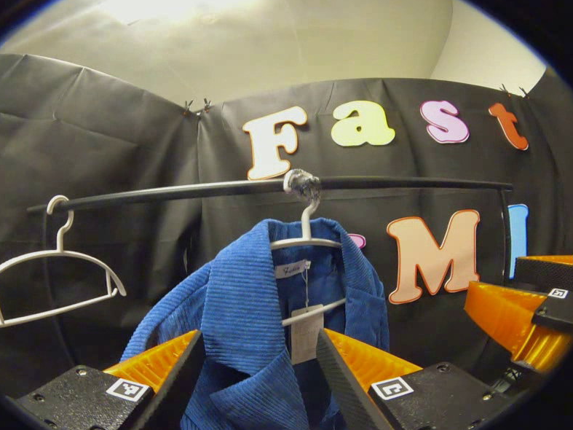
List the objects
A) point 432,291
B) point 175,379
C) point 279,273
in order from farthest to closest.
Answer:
point 432,291
point 279,273
point 175,379

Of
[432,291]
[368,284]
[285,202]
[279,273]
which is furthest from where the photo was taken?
[285,202]

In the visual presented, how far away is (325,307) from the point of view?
0.841 feet

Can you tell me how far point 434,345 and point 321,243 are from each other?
0.690 meters

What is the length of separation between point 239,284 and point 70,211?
0.937 feet

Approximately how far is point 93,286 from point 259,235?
22.76 inches

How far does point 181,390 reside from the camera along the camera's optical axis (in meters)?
0.071

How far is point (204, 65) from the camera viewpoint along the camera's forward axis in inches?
46.30

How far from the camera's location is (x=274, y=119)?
0.848 metres

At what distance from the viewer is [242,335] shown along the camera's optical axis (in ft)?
0.456

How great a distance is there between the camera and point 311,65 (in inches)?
47.77

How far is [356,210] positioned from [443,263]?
1.114 ft

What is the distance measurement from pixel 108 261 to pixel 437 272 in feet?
3.198

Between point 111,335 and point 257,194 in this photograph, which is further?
point 257,194

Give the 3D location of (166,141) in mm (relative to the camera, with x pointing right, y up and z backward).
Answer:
(-467, 339, -795)

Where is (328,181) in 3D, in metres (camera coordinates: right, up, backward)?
(0.048, 0.044, -0.264)

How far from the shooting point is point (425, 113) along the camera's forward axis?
2.247 ft

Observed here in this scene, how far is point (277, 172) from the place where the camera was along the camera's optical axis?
2.649ft

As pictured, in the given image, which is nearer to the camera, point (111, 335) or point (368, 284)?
point (368, 284)

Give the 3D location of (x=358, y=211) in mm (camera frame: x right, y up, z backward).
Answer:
(225, 13, -703)

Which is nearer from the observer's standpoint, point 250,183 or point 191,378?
point 191,378

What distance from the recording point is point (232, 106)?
94.3cm

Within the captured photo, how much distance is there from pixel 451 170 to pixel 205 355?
85.2 cm
